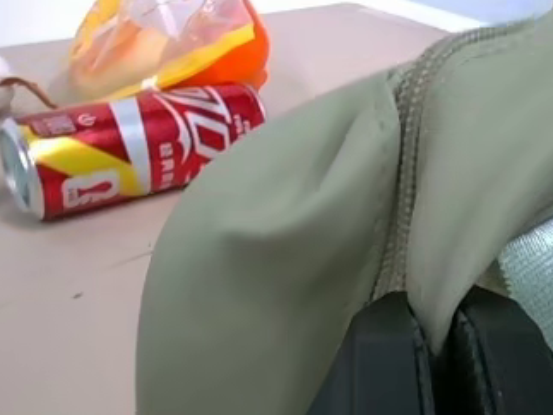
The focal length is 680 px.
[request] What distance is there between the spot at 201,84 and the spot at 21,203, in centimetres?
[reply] 12.3 cm
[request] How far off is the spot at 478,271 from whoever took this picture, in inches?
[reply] 3.5 in
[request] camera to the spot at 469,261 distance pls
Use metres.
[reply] 0.090 m
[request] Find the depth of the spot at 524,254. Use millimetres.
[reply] 98 mm
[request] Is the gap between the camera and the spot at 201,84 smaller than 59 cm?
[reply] yes
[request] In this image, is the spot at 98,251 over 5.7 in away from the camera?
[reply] yes
